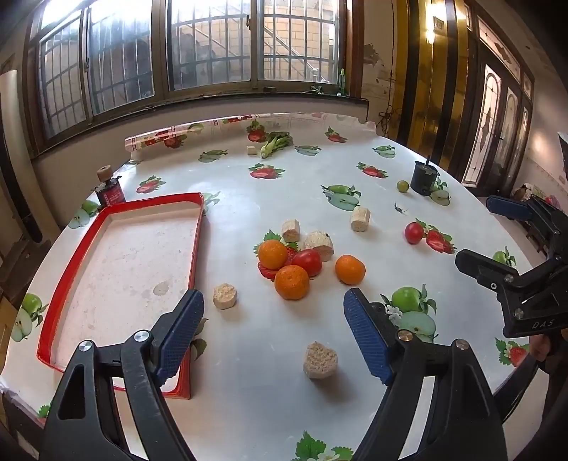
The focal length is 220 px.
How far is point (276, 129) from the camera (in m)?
0.66
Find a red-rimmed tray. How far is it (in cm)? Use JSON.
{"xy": [138, 245], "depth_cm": 28.5}
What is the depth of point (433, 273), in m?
0.24
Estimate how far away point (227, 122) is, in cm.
56.3
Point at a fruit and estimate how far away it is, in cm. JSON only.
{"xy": [293, 279], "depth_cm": 21.3}
